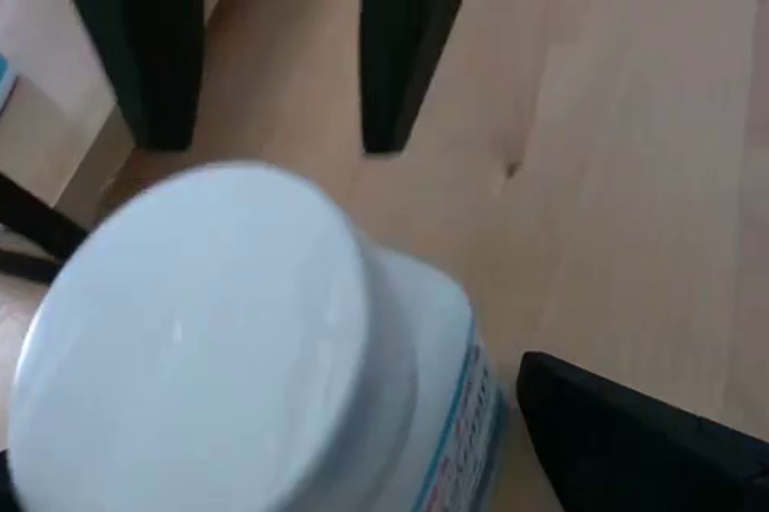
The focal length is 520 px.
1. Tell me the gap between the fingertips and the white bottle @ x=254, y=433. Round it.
7 centimeters
